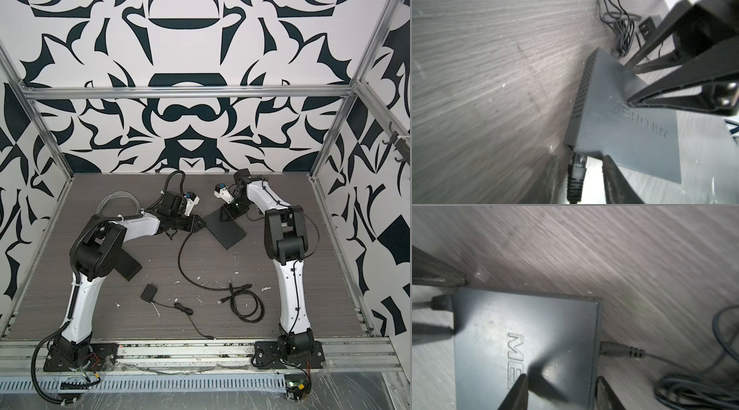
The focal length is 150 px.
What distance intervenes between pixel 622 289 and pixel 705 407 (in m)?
0.08

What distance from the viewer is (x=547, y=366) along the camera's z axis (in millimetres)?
91

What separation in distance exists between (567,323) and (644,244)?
0.225 ft

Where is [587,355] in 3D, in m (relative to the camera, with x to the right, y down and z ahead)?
(0.006, 0.025, 0.085)

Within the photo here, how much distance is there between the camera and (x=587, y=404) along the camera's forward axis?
0.09 meters

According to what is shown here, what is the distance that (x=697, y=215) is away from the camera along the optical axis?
89 mm

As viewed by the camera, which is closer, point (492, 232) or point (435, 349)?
point (492, 232)

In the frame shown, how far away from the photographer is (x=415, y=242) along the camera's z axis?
0.13 metres

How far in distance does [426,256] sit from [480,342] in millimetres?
66

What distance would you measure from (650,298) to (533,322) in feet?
0.25

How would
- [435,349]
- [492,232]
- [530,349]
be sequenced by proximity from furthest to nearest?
[435,349], [492,232], [530,349]

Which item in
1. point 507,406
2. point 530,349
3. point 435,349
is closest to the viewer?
point 507,406

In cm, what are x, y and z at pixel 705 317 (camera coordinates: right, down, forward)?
(8.0, 0.5, 9.7)

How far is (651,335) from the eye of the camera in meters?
0.10

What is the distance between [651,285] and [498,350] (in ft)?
0.35

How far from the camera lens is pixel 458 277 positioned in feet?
0.37

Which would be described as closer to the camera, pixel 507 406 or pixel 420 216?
pixel 507 406

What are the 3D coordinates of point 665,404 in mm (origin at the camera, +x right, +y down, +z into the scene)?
(57, 58, 102)

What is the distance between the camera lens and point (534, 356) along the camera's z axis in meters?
0.09

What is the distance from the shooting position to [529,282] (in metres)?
0.11

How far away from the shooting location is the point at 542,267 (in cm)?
10.9

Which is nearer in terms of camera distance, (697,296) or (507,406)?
(507,406)

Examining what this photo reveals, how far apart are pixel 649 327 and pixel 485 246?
0.14 m
